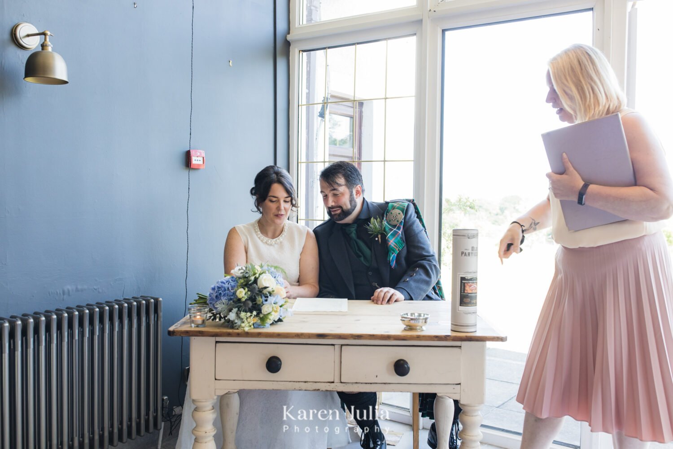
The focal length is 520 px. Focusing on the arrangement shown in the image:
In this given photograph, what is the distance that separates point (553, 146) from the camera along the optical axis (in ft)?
5.17

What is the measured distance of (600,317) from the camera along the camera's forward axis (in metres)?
1.54

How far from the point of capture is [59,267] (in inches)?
79.6

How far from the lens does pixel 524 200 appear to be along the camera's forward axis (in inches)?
104

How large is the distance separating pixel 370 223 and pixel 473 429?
105 cm

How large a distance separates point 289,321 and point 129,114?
4.26ft

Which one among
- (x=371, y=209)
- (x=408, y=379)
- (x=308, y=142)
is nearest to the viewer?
(x=408, y=379)

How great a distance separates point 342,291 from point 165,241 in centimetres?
91

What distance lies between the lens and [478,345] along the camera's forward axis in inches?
59.6

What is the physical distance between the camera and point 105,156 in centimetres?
219

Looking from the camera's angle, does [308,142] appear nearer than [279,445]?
No

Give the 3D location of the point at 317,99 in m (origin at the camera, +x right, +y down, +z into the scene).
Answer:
(-0.12, -0.80, 3.29)

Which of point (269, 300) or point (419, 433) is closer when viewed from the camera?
point (269, 300)

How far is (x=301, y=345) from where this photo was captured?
60.9 inches

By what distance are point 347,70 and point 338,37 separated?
202 mm

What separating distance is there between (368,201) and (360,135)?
81 cm

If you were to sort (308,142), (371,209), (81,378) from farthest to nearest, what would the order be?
(308,142), (371,209), (81,378)

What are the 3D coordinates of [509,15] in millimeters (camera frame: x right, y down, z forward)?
(885, -1074, 2648)

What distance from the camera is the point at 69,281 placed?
6.74ft

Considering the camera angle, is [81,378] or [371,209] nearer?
[81,378]

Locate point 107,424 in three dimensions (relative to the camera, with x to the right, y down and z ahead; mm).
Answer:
(-917, 804, 2070)

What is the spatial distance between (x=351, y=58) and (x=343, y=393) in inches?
77.6

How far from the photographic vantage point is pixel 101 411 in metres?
2.08
